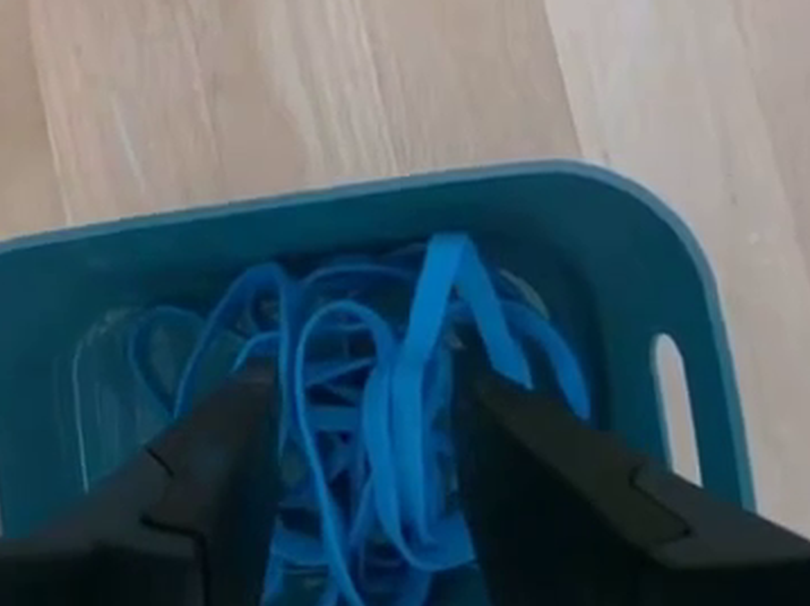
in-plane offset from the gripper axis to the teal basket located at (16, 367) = 0.078 m to the left; 0.028 m down
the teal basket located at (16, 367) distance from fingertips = 0.100 m
